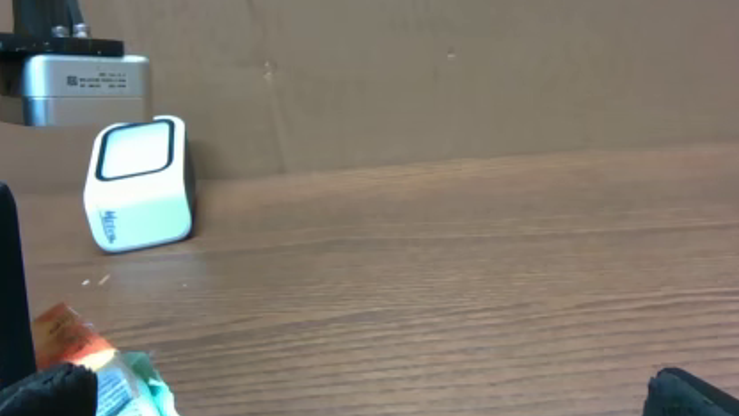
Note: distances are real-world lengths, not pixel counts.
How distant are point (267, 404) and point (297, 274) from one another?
135 millimetres

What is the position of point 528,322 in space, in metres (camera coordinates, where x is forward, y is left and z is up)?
(0.380, -0.104, -0.075)

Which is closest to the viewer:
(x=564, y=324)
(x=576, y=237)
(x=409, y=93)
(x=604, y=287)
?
(x=564, y=324)

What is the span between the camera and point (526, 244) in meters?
0.462

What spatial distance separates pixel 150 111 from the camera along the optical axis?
20.6cm

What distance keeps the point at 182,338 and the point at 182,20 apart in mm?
339

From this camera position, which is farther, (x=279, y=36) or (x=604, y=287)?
(x=279, y=36)

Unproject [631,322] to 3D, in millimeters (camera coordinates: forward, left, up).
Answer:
(368, -167, -73)

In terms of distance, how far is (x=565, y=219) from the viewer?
1.600 ft

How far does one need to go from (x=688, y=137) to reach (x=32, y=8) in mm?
603

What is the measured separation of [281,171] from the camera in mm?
656

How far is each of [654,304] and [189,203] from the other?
392mm

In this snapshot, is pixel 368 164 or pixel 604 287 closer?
pixel 604 287

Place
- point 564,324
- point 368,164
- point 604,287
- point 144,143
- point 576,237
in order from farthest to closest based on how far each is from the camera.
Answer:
point 368,164
point 144,143
point 576,237
point 604,287
point 564,324

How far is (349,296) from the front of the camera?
0.433m

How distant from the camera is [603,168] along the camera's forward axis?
564 mm

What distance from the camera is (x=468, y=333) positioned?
0.379 metres

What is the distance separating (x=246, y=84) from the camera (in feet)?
2.004

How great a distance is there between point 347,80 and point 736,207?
0.374 meters

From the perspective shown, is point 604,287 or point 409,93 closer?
point 604,287

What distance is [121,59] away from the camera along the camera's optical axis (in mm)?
196

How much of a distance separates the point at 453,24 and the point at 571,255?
257mm

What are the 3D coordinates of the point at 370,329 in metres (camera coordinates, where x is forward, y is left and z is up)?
(0.395, -0.001, -0.082)
